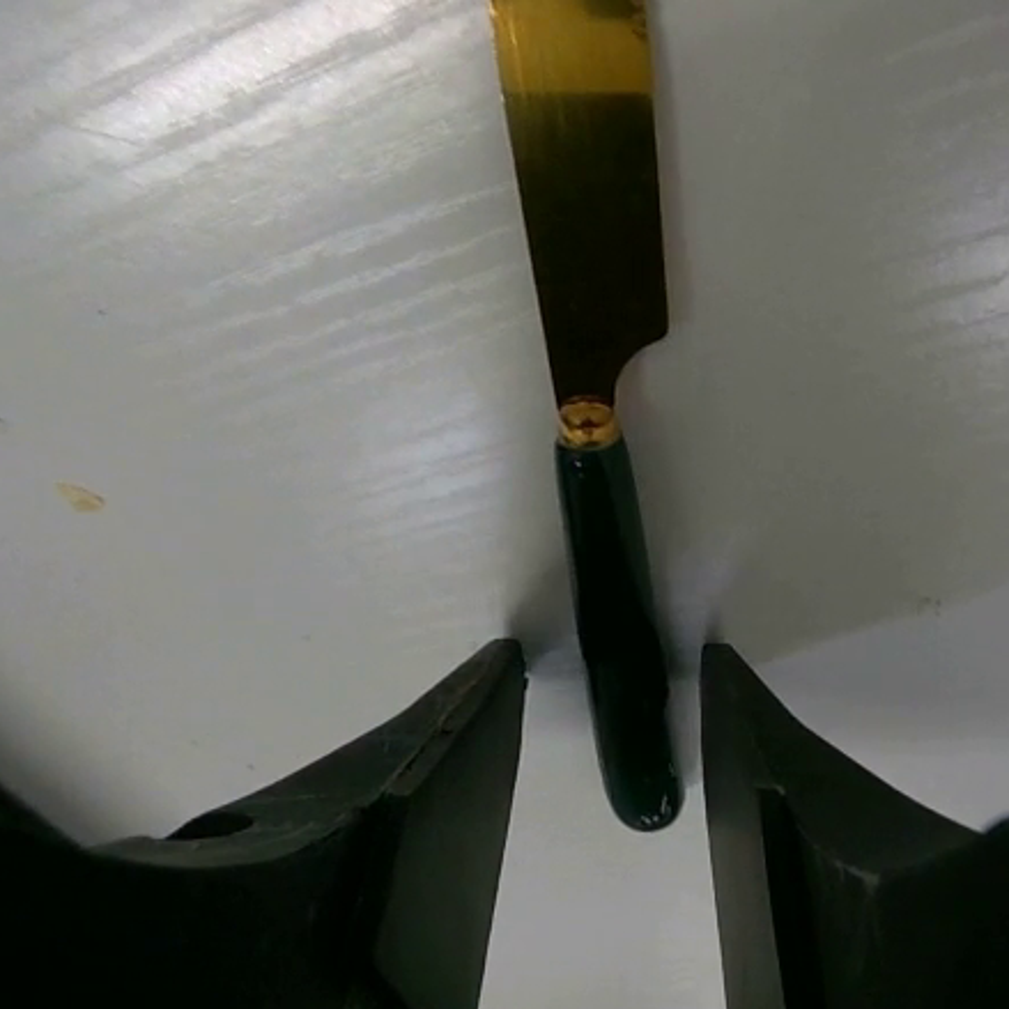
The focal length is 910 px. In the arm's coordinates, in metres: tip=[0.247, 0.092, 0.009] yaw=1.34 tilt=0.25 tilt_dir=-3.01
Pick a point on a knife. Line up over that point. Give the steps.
Knife: pixel (573, 56)
Going straight down, the gripper lands at: (607, 660)
Gap right in the image ~ 0.000 m
Gap up in the image ~ 0.089 m
Image right, in the arm's axes = (cos(yaw), sin(yaw)) = (cos(1.34), sin(1.34)) = (0.229, 0.973)
Image up, in the arm's axes = (-sin(yaw), cos(yaw)) = (-0.973, 0.229)
Move = gap right * image right + gap up * image up = 0.000 * (0.229, 0.973) + 0.089 * (-0.973, 0.229) = (-0.087, 0.020) m
Goal = tip + move = (0.247, 0.092) + (-0.087, 0.020) = (0.160, 0.112) m
Length of the move = sqrt((-0.087)**2 + 0.020**2) = 0.089 m
Lined up already (within 0.02 m)? 0.089 >= 0.02, so no
